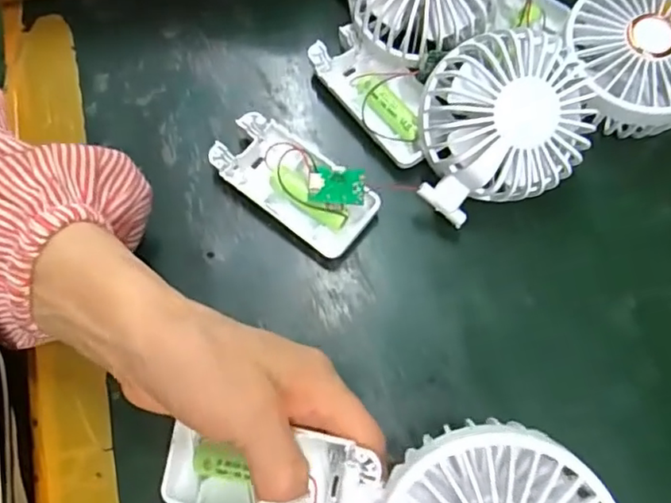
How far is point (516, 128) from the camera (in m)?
0.284
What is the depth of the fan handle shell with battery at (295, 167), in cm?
32.0
